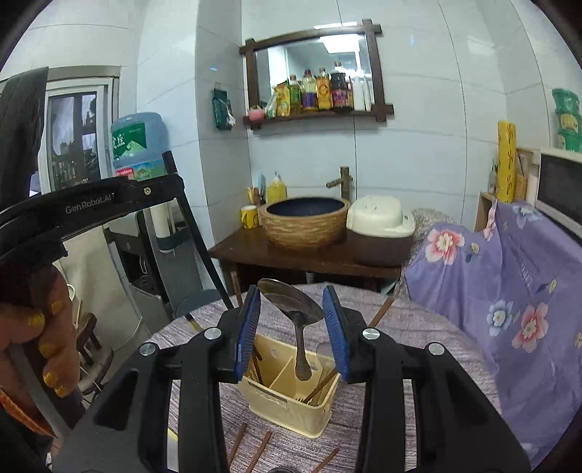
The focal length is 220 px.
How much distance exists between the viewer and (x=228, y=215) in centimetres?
109.0

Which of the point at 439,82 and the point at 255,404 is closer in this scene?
the point at 255,404

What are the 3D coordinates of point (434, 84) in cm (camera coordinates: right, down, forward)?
(69.4, -73.0, 73.2)

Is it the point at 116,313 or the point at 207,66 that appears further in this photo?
the point at 116,313

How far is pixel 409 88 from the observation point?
0.797m

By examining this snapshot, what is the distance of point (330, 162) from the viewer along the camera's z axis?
1081mm

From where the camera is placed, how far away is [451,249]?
0.577m

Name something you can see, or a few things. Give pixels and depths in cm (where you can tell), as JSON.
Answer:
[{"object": "round table", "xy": [429, 335], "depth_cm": 38.8}, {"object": "yellow caddy", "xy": [287, 396]}, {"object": "spoon", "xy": [297, 309], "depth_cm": 13.6}]

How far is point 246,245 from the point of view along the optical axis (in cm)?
96.4

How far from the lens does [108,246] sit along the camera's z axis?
2.831 ft

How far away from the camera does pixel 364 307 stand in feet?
1.714

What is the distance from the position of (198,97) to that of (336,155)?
716mm

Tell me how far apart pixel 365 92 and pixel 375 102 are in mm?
68

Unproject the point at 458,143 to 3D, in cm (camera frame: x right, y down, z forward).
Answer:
(81.9, -44.6, 80.4)

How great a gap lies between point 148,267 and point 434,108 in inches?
60.09

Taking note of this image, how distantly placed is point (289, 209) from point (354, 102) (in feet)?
1.954

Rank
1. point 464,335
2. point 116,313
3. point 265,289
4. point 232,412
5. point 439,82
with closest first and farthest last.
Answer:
1. point 265,289
2. point 232,412
3. point 464,335
4. point 439,82
5. point 116,313

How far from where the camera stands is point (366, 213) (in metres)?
0.651
